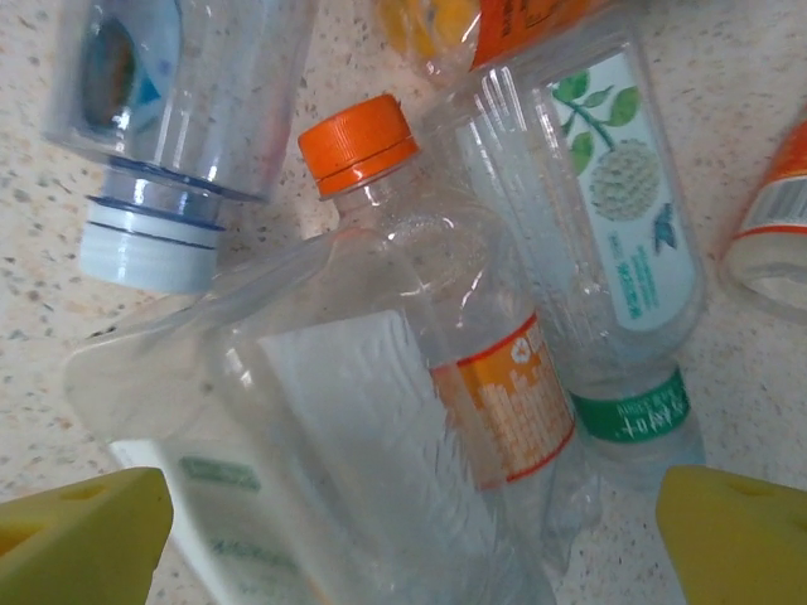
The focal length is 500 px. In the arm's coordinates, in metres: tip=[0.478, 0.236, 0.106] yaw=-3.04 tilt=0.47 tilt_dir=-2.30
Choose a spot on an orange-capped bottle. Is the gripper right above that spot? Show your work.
Orange-capped bottle: pixel (473, 288)
Where the gripper would land: (401, 476)
Error right in the image ≈ 0.031 m
Error up in the image ≈ 0.034 m
Image right, in the arm's axes = (cos(yaw), sin(yaw)) = (cos(-3.04), sin(-3.04)) = (-0.995, -0.101)
Image up, in the arm's axes = (-sin(yaw), cos(yaw)) = (0.101, -0.995)
Move = error right × image right + error up × image up = 0.031 × (-0.995, -0.101) + 0.034 × (0.101, -0.995) = (-0.027, -0.037) m
New position = tip + move = (0.478, 0.236) + (-0.027, -0.037) = (0.451, 0.199) m
Length of the move = √((-0.027)² + (-0.037)²) = 0.046 m
Lined up (within 0.02 m)? 0.046 ≥ 0.02, so no
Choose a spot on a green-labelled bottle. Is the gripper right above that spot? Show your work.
Green-labelled bottle: pixel (612, 251)
Where the gripper would land: (401, 476)
Error right in the image ≈ 0.071 m
Error up in the image ≈ 0.043 m
Image right, in the arm's axes = (cos(yaw), sin(yaw)) = (cos(-3.04), sin(-3.04)) = (-0.995, -0.101)
Image up, in the arm's axes = (-sin(yaw), cos(yaw)) = (0.101, -0.995)
Move = error right × image right + error up × image up = 0.071 × (-0.995, -0.101) + 0.043 × (0.101, -0.995) = (-0.066, -0.050) m
New position = tip + move = (0.478, 0.236) + (-0.066, -0.050) = (0.412, 0.186) m
Length of the move = √((-0.066)² + (-0.050)²) = 0.083 m
Lined up (within 0.02 m)? 0.083 ≥ 0.02, so no
